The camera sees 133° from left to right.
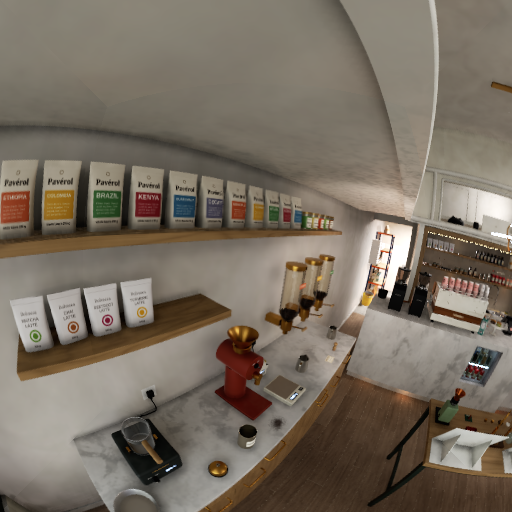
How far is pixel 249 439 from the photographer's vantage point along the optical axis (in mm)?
707

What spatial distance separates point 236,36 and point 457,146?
428.7 centimetres

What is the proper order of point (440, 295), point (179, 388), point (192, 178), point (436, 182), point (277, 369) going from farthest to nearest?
point (436, 182) → point (440, 295) → point (277, 369) → point (179, 388) → point (192, 178)

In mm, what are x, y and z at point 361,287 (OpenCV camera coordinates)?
(2439, 728, 4664)

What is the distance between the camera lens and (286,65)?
0.238 m

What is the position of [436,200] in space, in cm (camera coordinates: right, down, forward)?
(297.6, -91.5, 269.9)

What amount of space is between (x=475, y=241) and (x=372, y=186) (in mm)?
3162

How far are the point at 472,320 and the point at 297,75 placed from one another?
9.177ft

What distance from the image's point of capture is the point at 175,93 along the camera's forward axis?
337 millimetres

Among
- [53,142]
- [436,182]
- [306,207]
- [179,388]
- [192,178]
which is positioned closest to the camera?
[53,142]

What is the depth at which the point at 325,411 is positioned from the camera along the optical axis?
183.2 centimetres

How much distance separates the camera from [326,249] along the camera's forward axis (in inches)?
85.39

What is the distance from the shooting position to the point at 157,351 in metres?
0.854

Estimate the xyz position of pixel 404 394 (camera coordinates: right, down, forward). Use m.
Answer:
(1.854, 1.730, 1.926)

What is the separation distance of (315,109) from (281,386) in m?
1.325

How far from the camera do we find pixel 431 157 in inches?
103.25

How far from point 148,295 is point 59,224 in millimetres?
366

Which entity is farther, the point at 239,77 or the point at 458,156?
the point at 458,156

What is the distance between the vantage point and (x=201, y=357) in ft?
3.556

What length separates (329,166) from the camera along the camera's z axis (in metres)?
0.849

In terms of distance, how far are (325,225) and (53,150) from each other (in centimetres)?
172.2

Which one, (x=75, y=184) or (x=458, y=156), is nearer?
(x=75, y=184)

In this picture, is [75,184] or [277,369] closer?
[75,184]
